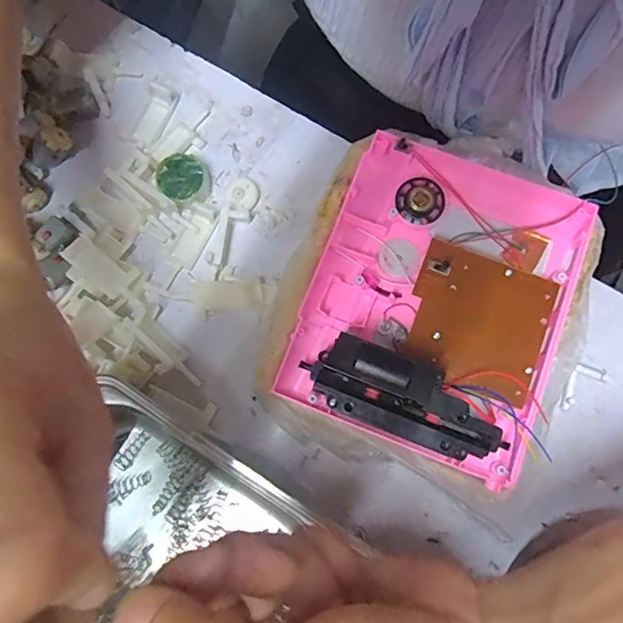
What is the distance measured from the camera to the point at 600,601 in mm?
149

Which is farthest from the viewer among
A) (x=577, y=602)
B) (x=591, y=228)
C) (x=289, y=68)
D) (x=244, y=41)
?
(x=244, y=41)

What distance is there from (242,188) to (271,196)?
2.0 cm

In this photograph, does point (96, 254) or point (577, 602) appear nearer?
point (577, 602)

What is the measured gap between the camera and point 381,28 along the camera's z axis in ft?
0.882

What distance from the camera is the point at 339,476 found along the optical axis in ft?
0.965

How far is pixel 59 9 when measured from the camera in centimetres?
35.8

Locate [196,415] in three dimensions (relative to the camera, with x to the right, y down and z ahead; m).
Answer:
(-0.069, 0.062, 0.290)

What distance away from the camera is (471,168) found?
0.931 ft

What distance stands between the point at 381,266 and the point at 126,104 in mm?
217

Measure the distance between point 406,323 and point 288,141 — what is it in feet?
0.494

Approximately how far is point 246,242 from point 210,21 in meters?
0.635

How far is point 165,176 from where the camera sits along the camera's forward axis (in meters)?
0.314

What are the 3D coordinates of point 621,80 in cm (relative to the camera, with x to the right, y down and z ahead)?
(14.5, -10.8, 23.2)

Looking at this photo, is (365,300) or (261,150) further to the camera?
(261,150)

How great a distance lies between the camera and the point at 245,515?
0.915 feet

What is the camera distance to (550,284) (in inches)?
10.70

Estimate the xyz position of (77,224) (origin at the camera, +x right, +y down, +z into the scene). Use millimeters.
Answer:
(-153, -57, 317)

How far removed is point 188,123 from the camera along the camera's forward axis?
33.5 cm

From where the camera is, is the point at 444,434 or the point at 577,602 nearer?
the point at 577,602

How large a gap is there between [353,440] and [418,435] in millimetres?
38

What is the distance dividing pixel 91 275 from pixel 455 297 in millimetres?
214

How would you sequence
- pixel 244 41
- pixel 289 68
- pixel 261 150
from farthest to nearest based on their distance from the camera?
1. pixel 244 41
2. pixel 289 68
3. pixel 261 150
